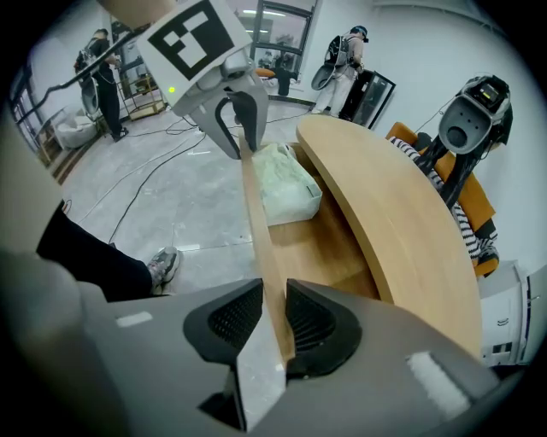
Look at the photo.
Q: How much greater is the camera distance to the surface at (357, 118) than to the surface at (361, 145)? Roughly is fine.
A: approximately 53 inches
Q: Depth estimate for the surface at (335, 266), please. Roughly is fine.
A: approximately 7 inches
Q: nearer the camera? the surface at (226, 149) or the surface at (279, 113)
A: the surface at (226, 149)
Q: How far off is the surface at (361, 145) from the surface at (226, 149)? Roughly is fine.
A: approximately 11 inches
Q: What depth does the camera see the surface at (312, 201) at? Roughly is fine.
A: approximately 6 inches
Q: Please determine how far apart the surface at (279, 113) and the surface at (312, 201) are. Roughly is fine.
A: approximately 77 inches
Q: Quick one: depth of the surface at (259, 141)? Roughly is fine.
A: approximately 7 inches
